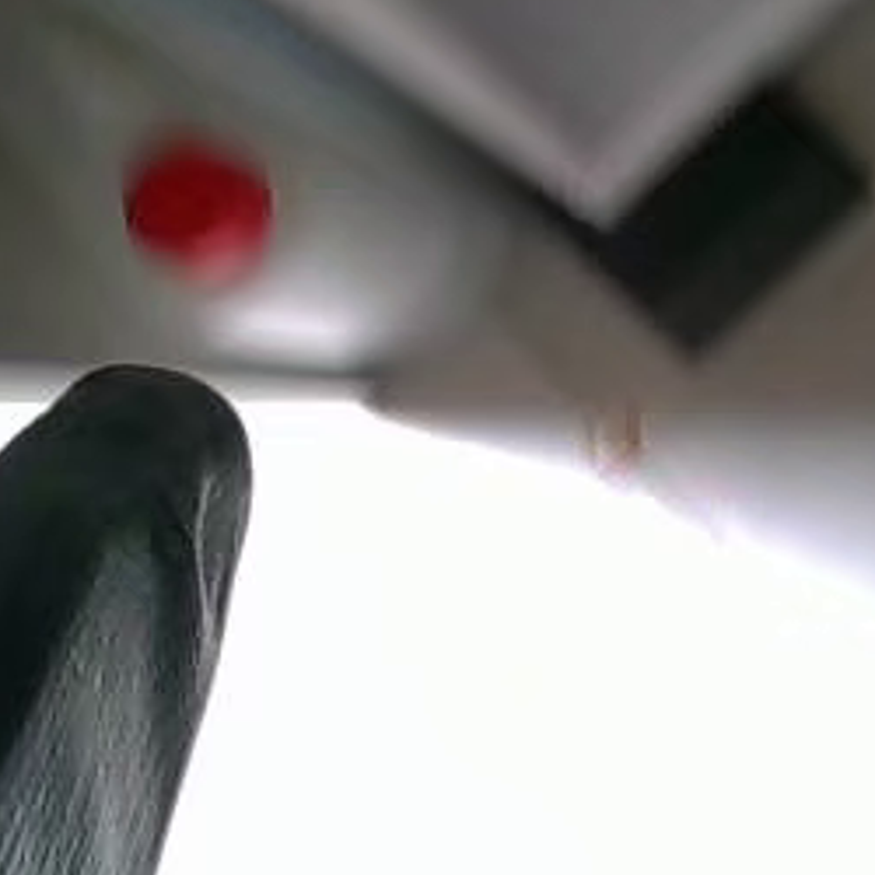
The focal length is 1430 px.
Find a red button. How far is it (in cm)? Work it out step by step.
Position in the image: (197, 197)
Opposite edges: (131, 169), (263, 248)
Span in the image = sqrt((263 - 131)**2 + (248 - 169)**2) = 154 px
Real span ~ 4.7 cm
Distance = focal length * real span / span in the image = 1430 * 4.7 / 154 = 43.6 cm
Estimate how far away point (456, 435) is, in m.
0.689
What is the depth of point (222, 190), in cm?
43.3
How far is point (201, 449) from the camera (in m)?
0.090
